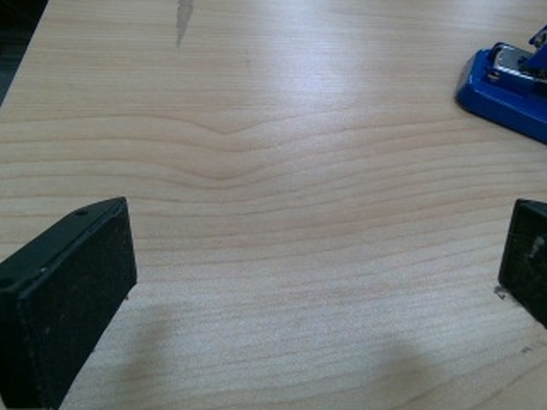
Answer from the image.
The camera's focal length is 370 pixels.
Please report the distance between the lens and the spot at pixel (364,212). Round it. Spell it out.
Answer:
fourteen centimetres
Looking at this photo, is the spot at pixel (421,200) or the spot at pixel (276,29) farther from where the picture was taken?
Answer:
the spot at pixel (276,29)
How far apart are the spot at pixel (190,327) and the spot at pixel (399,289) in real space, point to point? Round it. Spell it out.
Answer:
seven centimetres
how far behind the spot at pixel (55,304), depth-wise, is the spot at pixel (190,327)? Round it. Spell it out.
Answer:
four centimetres
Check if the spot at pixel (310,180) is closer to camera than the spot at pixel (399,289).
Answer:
no
